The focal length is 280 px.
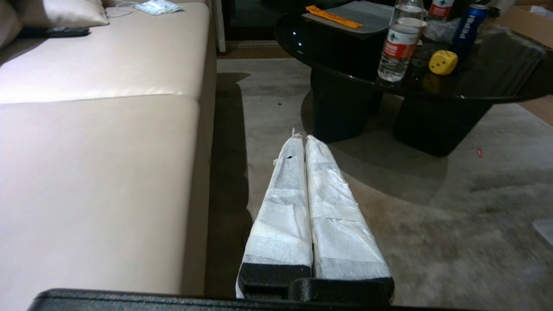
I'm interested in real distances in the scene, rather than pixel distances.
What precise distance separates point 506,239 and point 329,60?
78.1 centimetres

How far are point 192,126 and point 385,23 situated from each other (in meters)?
0.915

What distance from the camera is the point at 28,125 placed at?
52.2 cm

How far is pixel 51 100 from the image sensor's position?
616mm

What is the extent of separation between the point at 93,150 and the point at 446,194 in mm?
1073

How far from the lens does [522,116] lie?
1.420 metres

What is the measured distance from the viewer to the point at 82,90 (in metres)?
0.647

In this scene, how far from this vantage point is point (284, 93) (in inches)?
59.43

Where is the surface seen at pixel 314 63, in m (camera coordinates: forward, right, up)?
(0.783, 0.108, 0.269)

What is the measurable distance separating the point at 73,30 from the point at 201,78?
49.9cm

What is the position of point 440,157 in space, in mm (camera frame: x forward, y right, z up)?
(1154, 679, 8)

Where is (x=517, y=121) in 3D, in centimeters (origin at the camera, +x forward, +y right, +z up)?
(138.8, 120.8, 19.4)

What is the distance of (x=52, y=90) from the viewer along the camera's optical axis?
0.644 m

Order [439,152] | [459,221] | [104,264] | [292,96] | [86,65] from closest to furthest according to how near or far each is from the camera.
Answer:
[104,264]
[86,65]
[459,221]
[439,152]
[292,96]

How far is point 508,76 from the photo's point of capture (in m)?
0.763

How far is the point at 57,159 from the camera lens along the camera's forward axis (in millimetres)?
447

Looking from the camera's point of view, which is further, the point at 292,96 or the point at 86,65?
the point at 292,96

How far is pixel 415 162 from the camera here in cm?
112.5

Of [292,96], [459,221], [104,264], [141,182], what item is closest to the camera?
[104,264]

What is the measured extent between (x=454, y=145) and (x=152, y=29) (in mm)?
1185

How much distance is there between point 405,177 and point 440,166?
17.6 cm

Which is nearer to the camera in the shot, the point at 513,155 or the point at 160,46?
the point at 160,46

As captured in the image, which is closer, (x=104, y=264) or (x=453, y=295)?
(x=104, y=264)
